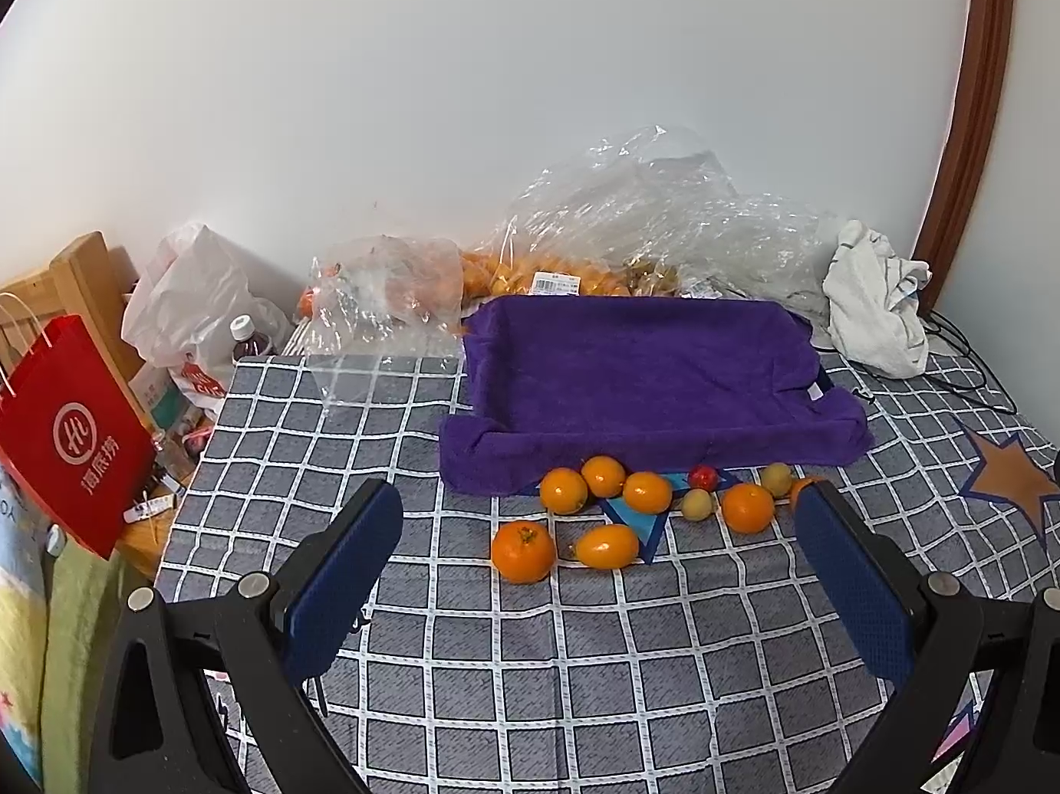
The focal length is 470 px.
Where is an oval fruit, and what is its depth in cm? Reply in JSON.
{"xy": [605, 548], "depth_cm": 28.8}
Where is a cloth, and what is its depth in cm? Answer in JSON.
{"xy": [874, 289], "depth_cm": 49.5}
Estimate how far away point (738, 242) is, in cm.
59.4
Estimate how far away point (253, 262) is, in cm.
57.2
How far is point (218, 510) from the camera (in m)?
0.276
